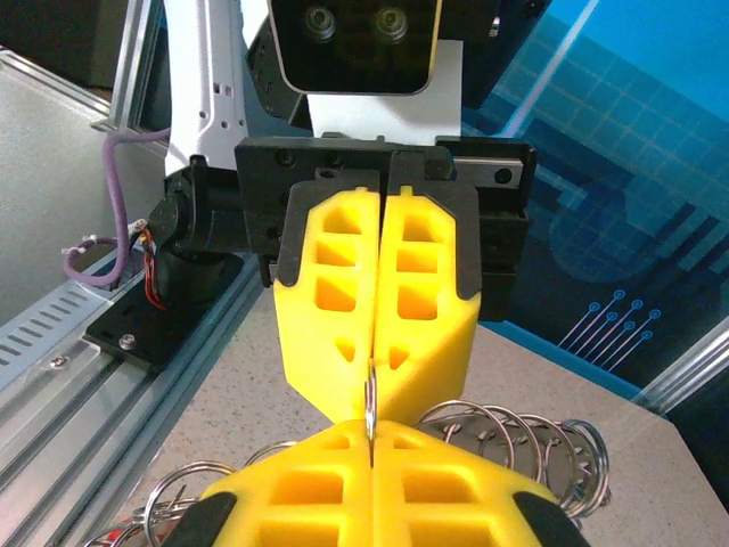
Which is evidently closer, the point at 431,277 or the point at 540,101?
the point at 431,277

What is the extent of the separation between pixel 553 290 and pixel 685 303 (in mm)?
213

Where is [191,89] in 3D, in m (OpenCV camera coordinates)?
(-0.141, -0.153, 0.358)

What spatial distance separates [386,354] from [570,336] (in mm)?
772

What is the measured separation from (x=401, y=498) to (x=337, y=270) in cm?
6.0

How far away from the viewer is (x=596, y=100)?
1.982ft

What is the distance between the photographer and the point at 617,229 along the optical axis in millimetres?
683

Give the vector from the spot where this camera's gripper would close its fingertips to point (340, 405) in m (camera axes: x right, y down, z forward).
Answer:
(-0.007, -0.006, 0.006)

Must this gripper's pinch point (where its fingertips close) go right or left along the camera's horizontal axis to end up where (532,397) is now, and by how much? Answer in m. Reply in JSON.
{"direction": "right", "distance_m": 0.228}

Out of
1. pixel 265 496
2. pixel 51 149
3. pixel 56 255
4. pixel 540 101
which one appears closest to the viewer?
pixel 265 496

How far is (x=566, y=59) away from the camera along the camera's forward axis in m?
0.587

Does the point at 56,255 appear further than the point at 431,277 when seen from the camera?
Yes

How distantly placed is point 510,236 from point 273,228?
85 mm

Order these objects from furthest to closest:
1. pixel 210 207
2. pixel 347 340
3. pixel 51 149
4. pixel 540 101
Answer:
pixel 540 101 → pixel 51 149 → pixel 210 207 → pixel 347 340

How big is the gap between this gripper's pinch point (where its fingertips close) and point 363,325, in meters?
0.026

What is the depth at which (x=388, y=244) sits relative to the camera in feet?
0.382

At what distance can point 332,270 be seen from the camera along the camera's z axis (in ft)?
0.365

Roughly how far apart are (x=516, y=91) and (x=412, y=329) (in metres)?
0.609

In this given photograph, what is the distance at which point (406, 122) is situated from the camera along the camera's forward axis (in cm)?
19.3

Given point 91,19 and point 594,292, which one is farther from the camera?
point 91,19

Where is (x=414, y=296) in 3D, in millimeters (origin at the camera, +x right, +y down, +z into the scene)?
(12, 5, 111)

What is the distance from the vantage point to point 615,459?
1.927 ft

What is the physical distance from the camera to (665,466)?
63.1cm

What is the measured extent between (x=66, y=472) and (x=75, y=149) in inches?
17.55

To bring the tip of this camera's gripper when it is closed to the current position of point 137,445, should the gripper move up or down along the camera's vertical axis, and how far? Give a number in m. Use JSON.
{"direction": "down", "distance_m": 0.087}

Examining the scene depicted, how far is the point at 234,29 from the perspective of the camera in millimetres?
373

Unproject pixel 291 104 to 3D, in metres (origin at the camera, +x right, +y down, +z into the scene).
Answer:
(-0.040, -0.093, 0.238)
